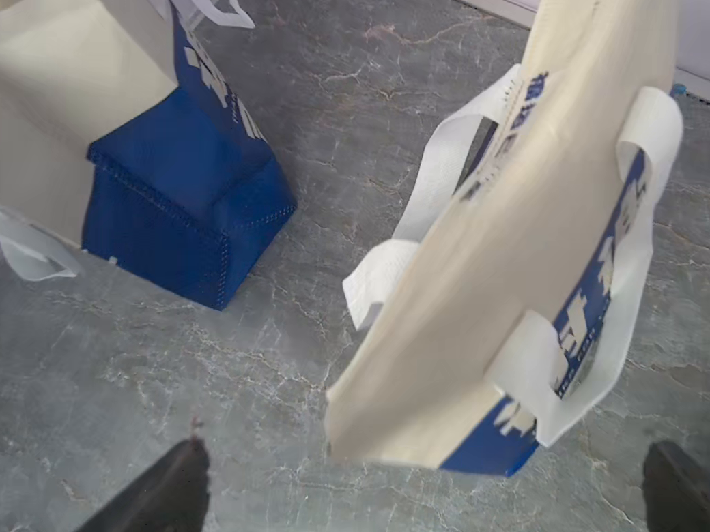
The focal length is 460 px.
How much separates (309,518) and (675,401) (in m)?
0.288

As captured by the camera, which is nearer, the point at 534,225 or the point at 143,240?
the point at 534,225

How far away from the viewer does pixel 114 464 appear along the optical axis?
43.6 centimetres

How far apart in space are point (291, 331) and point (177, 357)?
105mm

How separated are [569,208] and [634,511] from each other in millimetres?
282

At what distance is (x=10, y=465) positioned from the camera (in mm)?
463

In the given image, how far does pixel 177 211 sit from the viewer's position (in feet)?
1.135

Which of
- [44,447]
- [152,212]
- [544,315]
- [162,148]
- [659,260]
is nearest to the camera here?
[544,315]

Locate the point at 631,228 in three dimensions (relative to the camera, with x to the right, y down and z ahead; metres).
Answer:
(0.132, -0.017, 0.202)

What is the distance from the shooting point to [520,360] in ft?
0.473

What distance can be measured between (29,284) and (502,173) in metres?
0.524

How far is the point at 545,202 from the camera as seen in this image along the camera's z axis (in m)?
0.132

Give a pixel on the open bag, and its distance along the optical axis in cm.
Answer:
(45,95), 23.5 cm

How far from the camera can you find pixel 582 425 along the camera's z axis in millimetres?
339

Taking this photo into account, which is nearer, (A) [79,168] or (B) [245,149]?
(A) [79,168]

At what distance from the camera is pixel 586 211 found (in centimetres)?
15.3

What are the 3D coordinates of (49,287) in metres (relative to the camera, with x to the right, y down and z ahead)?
(-0.292, 0.015, 0.501)

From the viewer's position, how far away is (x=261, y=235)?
16.81 inches
